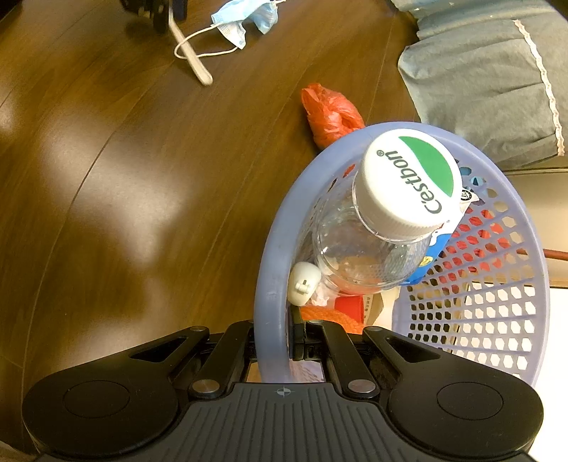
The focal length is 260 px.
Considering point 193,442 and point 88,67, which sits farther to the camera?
point 88,67

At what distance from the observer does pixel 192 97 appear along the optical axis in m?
0.214

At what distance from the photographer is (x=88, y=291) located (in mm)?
178

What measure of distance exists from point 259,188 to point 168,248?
101 mm

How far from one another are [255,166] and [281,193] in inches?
1.49

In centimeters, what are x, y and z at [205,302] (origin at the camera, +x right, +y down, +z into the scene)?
(-6.1, 5.1, 23.2)

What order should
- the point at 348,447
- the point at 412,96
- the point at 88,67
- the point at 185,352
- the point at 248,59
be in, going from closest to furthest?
1. the point at 348,447
2. the point at 185,352
3. the point at 88,67
4. the point at 248,59
5. the point at 412,96

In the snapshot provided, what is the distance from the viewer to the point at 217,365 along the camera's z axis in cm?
6.4

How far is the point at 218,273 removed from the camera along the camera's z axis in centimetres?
23.8

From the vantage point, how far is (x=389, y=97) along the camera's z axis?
1.135 ft

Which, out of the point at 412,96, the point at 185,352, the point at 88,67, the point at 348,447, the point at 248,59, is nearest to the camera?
the point at 348,447

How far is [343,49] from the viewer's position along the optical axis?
0.301 meters

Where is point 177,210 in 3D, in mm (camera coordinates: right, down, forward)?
(-81, -29, 217)

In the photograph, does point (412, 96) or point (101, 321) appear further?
point (412, 96)

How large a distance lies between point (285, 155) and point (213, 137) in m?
0.078

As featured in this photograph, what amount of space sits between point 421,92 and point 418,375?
514 mm

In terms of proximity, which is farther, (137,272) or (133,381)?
(137,272)

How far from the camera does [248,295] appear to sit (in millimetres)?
252

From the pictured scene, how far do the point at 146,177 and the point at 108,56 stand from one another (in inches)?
5.31

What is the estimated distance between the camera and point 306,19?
27.1cm

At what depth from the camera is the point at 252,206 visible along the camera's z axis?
9.91 inches

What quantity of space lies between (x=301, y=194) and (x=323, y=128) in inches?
7.04

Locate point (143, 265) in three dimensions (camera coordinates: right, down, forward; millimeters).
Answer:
(-107, 17, 203)
